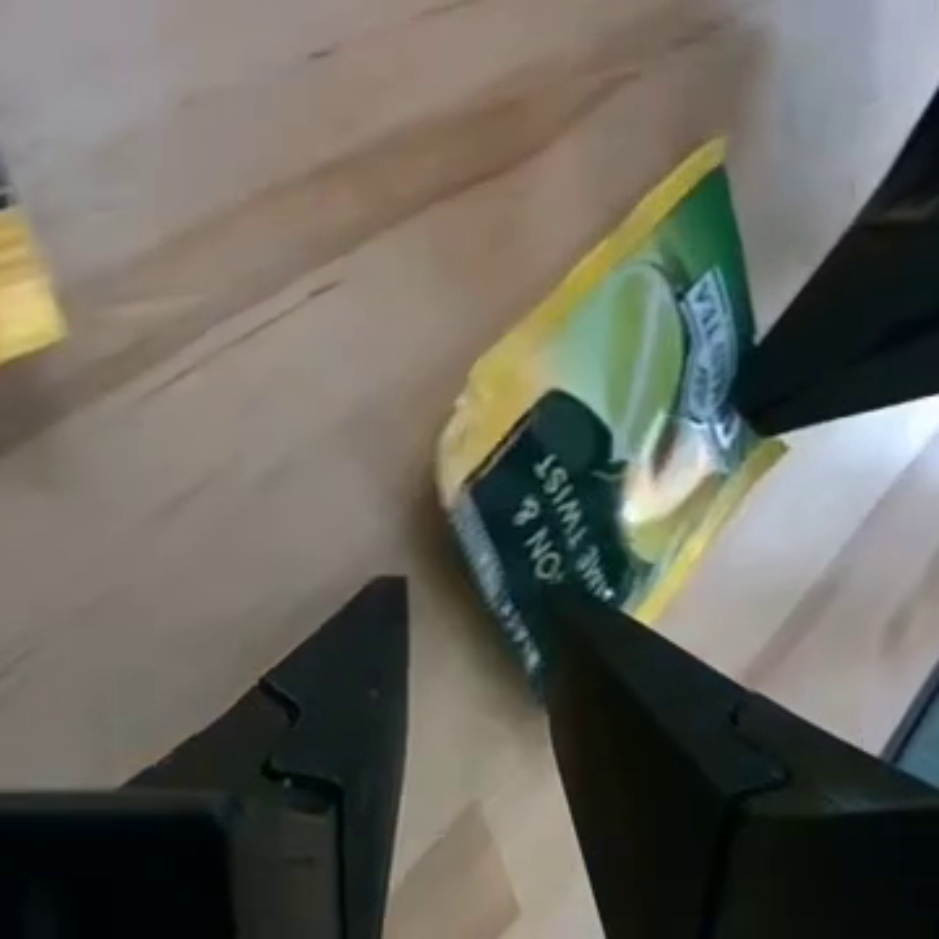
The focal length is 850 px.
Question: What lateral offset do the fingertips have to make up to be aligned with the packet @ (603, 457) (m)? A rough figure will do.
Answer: right by 0.02 m

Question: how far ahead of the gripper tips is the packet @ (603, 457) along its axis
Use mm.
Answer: 24 mm

